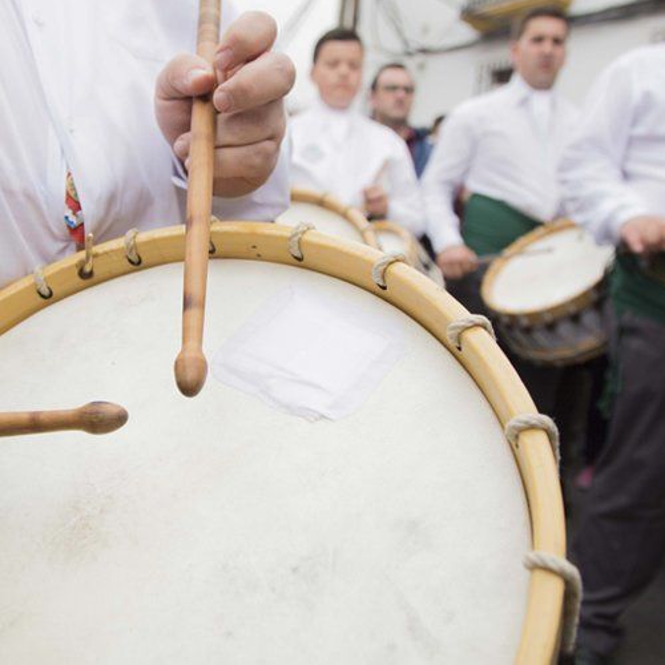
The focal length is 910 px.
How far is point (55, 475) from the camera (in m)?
0.901
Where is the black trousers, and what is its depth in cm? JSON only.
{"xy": [664, 470], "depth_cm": 182.1}
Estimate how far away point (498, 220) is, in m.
2.877
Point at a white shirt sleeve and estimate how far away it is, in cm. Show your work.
Location: (601, 160)
Opposite edges: (595, 238), (613, 63)
Span in the image = √((613 - 595)² + (238 - 63)²) = 176 px
True span ≈ 38.9 cm
Depth = focal length · true span / span in the image = 910 · 38.9 / 176 = 201.1 cm
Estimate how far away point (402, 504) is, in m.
0.795
